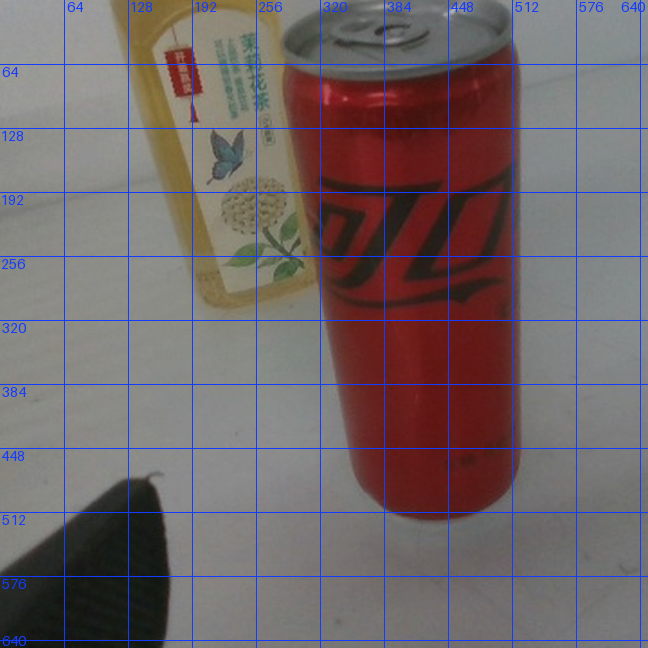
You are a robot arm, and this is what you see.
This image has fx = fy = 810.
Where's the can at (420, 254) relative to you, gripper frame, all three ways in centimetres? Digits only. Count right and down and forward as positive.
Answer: (0.5, -1.8, 8.6)
